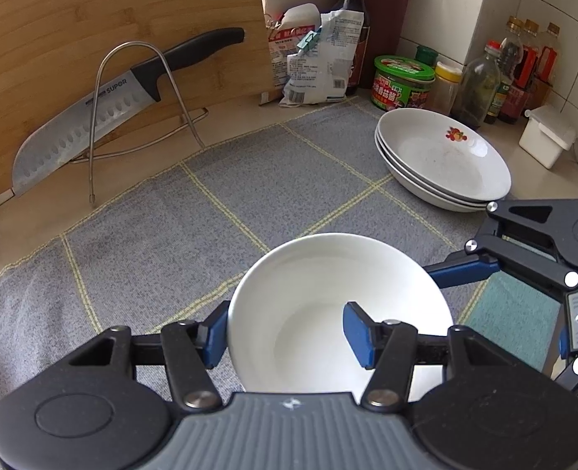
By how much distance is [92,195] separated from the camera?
0.282 m

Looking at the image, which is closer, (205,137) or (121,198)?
(121,198)

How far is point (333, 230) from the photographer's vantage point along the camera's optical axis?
289 millimetres

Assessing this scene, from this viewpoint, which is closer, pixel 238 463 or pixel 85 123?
pixel 238 463

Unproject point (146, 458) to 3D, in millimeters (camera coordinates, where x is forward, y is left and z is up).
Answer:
(40, 26, -40)

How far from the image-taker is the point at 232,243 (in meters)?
0.269

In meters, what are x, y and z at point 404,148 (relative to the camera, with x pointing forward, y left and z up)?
(0.363, -0.147, 0.109)

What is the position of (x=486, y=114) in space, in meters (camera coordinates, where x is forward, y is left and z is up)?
(0.502, -0.400, 0.244)

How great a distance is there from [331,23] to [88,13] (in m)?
0.323

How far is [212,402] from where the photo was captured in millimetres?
57

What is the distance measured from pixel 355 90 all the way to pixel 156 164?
365mm

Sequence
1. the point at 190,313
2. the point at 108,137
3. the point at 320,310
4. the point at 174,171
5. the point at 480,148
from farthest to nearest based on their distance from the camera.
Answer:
1. the point at 480,148
2. the point at 174,171
3. the point at 108,137
4. the point at 190,313
5. the point at 320,310

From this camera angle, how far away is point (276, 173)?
33.6 cm

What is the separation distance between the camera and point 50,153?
0.235 m

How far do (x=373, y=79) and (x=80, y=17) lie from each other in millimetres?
491

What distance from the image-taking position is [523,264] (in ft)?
0.373

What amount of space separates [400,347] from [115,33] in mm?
349

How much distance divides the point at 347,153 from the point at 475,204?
6.63 inches

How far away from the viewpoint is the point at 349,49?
40.5cm

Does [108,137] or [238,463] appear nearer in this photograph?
[238,463]

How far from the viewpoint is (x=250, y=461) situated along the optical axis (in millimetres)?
41

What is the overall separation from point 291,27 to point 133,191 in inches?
13.38

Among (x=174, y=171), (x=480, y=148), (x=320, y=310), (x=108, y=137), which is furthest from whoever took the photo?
(x=480, y=148)
